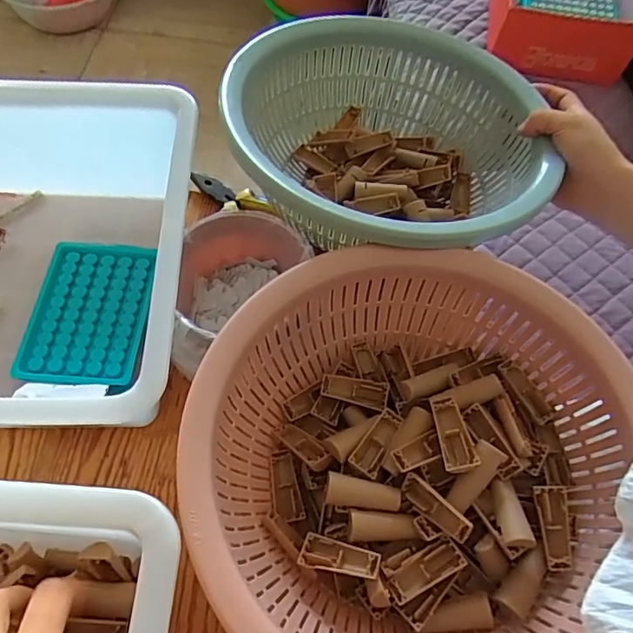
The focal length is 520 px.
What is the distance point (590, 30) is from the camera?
2.294 feet

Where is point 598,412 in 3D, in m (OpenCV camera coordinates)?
(0.186, 0.063, 0.349)

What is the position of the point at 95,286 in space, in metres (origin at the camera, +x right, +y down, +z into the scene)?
(-0.192, -0.026, 0.448)

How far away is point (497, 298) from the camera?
37.6cm

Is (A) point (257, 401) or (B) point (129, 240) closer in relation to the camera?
(A) point (257, 401)

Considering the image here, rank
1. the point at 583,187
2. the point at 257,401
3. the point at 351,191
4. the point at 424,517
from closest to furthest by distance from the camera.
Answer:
the point at 424,517 < the point at 257,401 < the point at 583,187 < the point at 351,191

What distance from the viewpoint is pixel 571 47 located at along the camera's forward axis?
719mm

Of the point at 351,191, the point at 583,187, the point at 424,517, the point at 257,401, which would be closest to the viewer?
the point at 424,517

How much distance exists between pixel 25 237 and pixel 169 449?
24.5cm

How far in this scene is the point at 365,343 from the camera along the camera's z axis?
424 mm

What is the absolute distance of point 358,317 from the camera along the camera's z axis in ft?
1.34

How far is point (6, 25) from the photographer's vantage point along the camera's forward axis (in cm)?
141.6

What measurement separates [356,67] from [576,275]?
340 mm

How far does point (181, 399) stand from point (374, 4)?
849mm

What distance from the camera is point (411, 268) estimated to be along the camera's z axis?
0.37 m

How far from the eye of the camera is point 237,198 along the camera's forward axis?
0.51 m

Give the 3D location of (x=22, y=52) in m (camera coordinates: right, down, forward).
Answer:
(-0.791, -0.708, 1.379)

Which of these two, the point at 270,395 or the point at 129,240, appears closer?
the point at 270,395

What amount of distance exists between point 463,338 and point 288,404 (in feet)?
0.48

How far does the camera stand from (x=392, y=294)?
0.40 m

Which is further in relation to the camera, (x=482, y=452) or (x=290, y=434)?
(x=290, y=434)

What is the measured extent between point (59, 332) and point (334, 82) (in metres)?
0.36

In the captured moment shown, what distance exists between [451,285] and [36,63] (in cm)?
142.6
